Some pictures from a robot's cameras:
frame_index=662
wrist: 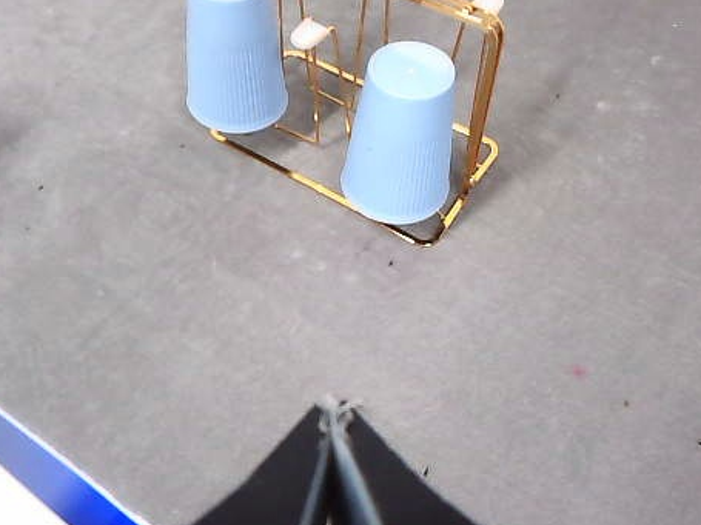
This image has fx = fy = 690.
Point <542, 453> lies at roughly 46.1 cm from the camera.
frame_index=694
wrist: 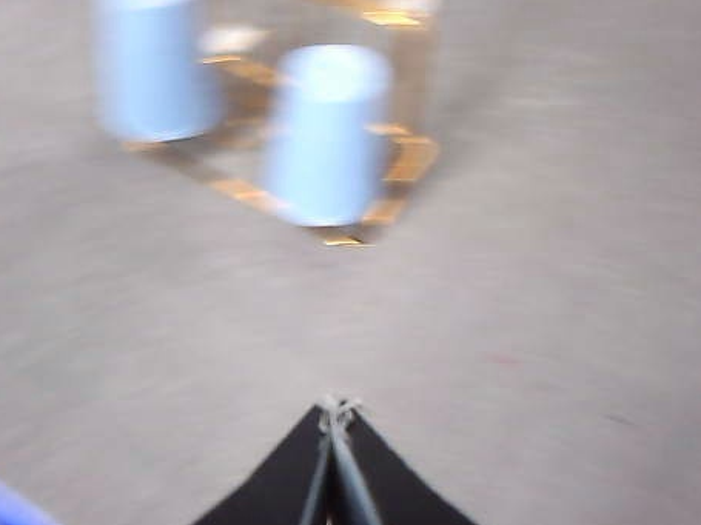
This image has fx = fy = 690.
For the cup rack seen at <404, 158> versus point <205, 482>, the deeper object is the cup rack seen at <404, 158>.
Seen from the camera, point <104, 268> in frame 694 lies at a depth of 53.0 cm.
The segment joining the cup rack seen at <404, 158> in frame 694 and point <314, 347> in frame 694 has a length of 19.6 cm.
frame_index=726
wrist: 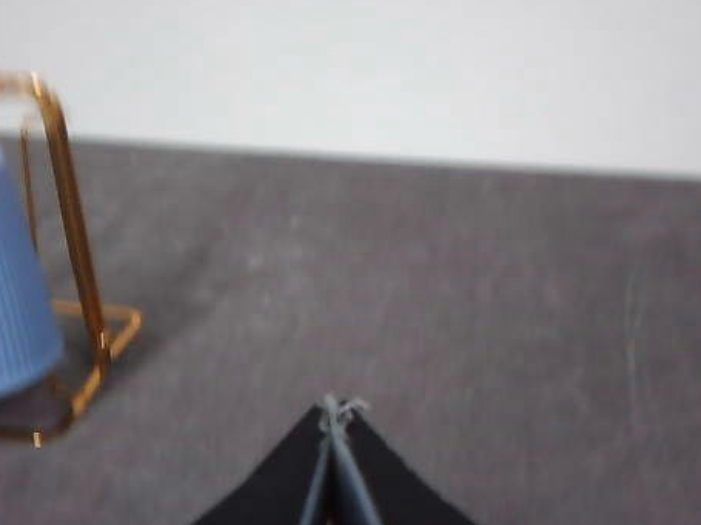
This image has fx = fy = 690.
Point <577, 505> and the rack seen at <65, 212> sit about 29.1 cm from each other.
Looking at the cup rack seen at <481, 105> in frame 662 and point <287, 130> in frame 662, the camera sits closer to the cup rack seen at <481, 105> in frame 662.
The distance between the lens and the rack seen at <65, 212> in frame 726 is 35.6 cm.
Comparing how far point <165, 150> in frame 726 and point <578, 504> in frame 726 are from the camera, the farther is point <165, 150> in frame 726.
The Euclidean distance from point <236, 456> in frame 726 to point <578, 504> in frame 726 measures 16.8 cm.
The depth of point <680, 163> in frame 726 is 75.1 cm.
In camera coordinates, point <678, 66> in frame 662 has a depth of 65.7 cm.
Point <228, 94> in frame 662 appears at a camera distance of 50.5 cm.
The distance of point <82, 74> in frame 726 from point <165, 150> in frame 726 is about 12.0 cm.
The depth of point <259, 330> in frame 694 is 50.8 cm.
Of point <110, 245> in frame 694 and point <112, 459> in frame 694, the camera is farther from point <110, 245> in frame 694.
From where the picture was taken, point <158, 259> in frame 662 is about 54.1 cm away.
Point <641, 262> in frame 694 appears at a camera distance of 55.5 cm.
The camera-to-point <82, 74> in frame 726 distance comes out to 76.5 cm.
